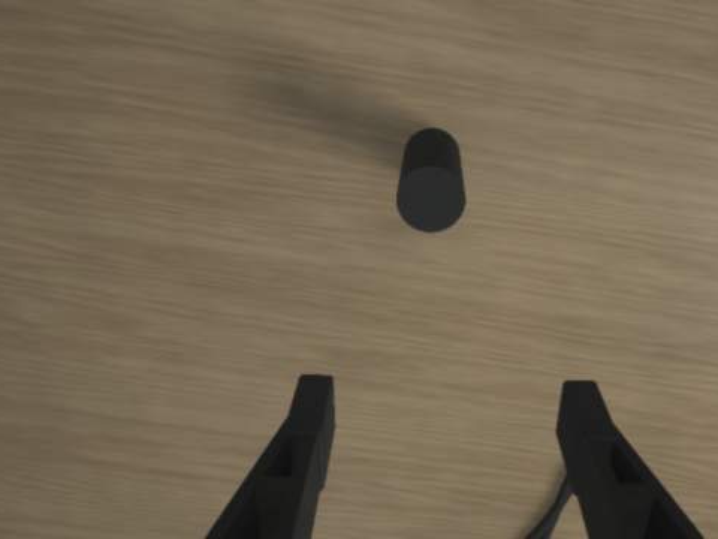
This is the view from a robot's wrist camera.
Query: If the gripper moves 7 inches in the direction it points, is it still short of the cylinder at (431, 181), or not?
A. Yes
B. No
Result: B. No
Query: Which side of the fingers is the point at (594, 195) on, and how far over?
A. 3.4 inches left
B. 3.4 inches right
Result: B. 3.4 inches right
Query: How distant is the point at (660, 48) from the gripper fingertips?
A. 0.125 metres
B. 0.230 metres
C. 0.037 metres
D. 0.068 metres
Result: B. 0.230 metres
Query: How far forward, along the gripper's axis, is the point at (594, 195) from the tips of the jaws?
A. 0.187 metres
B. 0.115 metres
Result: A. 0.187 metres
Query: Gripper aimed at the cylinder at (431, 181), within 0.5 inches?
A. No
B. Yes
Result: A. No
